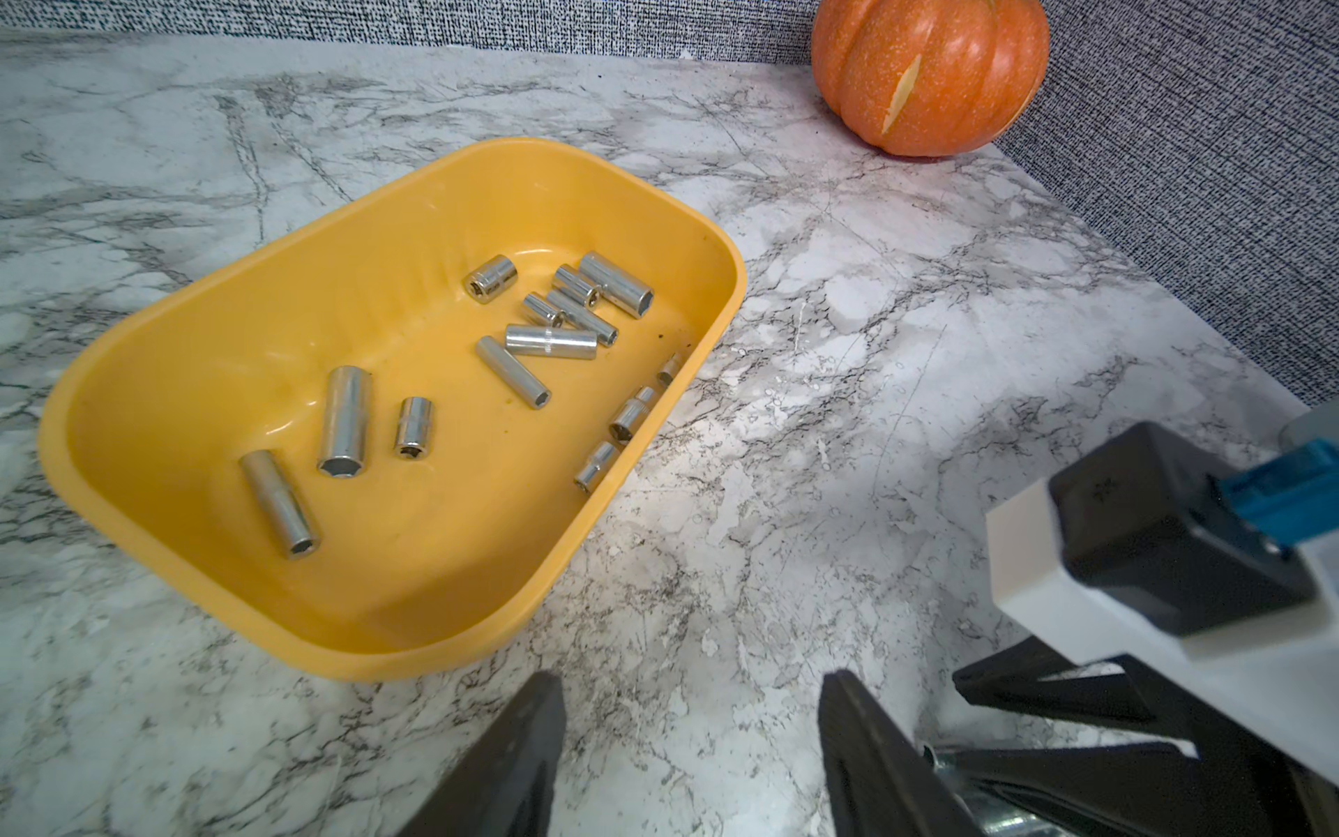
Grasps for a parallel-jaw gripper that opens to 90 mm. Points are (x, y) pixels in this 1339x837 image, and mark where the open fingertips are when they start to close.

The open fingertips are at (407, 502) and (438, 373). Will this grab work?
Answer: Yes

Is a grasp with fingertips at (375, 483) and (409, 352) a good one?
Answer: No

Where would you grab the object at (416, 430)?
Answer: [[407, 484], [426, 386]]

